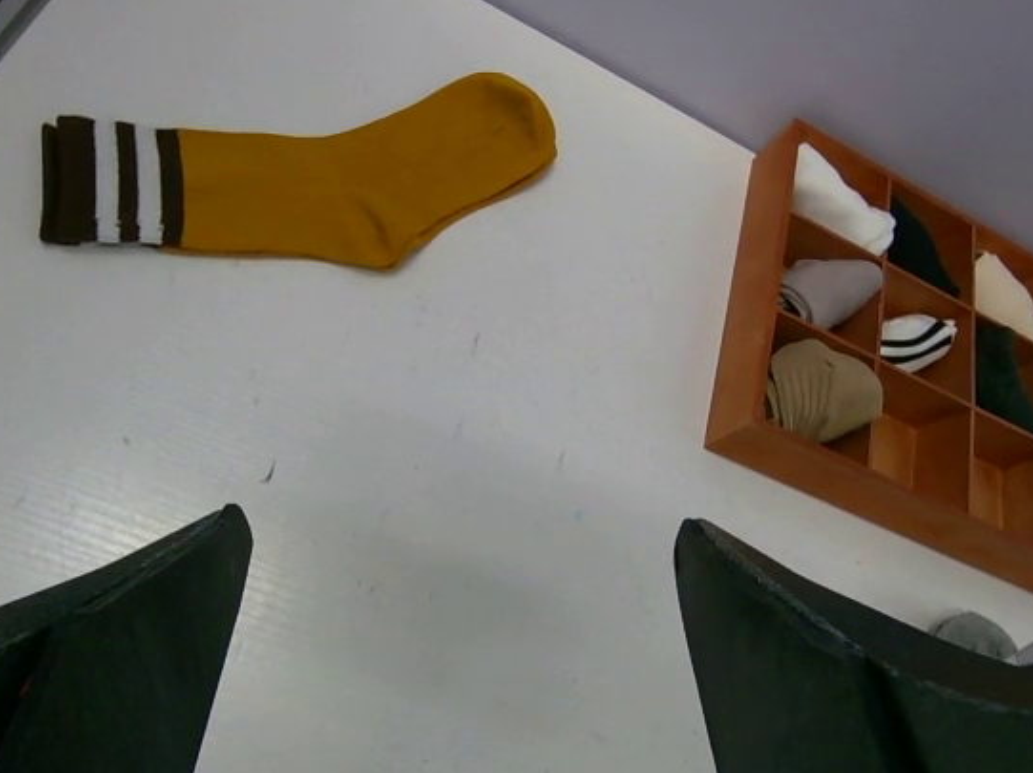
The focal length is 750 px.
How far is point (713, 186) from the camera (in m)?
0.56
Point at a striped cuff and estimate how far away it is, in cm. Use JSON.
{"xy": [113, 172], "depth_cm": 39.3}
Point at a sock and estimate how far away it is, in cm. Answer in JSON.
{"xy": [363, 195], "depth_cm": 44.4}
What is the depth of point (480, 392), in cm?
43.8
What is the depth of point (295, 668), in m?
0.36
